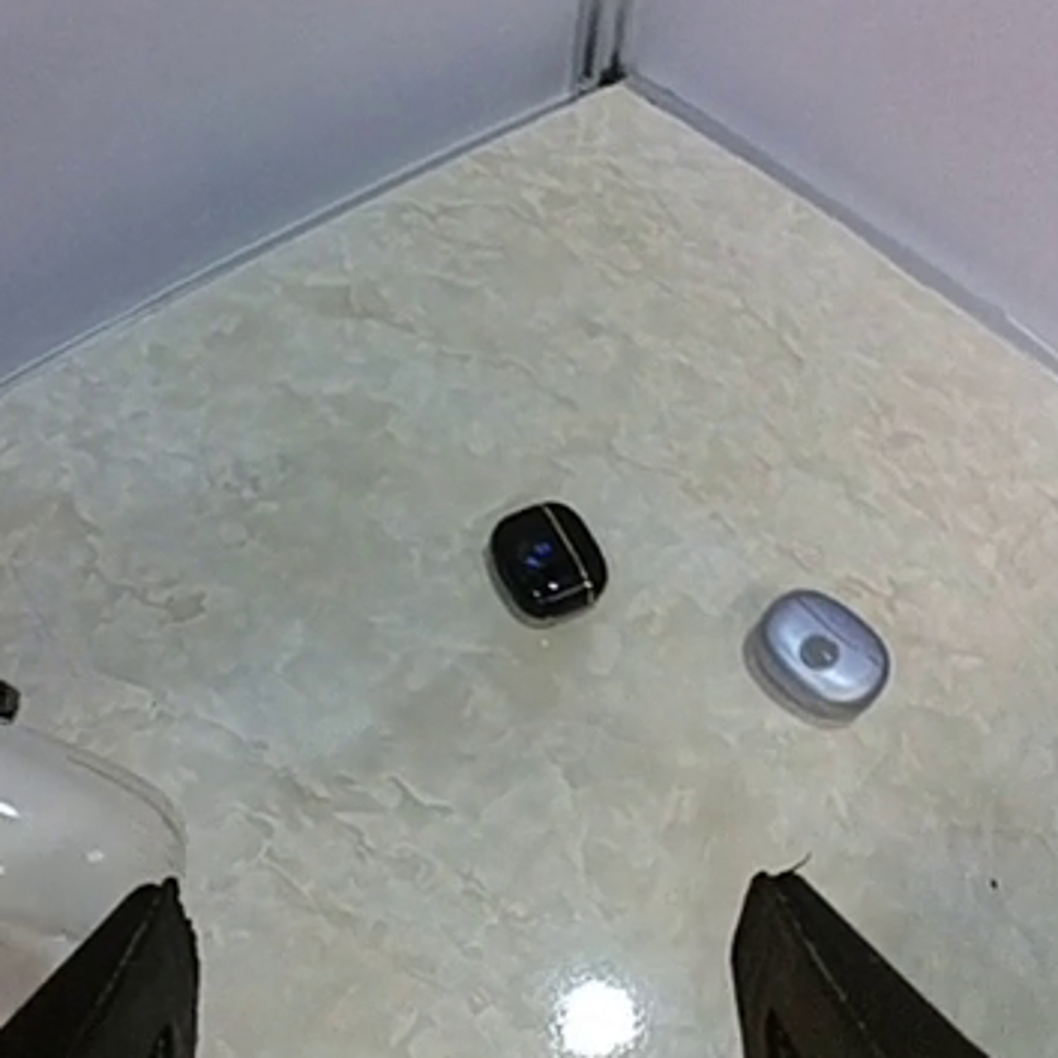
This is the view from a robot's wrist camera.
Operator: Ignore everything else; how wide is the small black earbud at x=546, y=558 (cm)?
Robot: Approx. 4.8 centimetres.
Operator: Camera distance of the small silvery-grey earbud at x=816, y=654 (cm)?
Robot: Approx. 40.6 centimetres.
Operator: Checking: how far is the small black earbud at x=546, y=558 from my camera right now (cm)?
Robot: Approx. 44.3 centimetres.
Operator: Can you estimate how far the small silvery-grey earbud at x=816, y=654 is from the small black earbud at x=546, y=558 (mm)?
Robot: Approx. 125 millimetres.
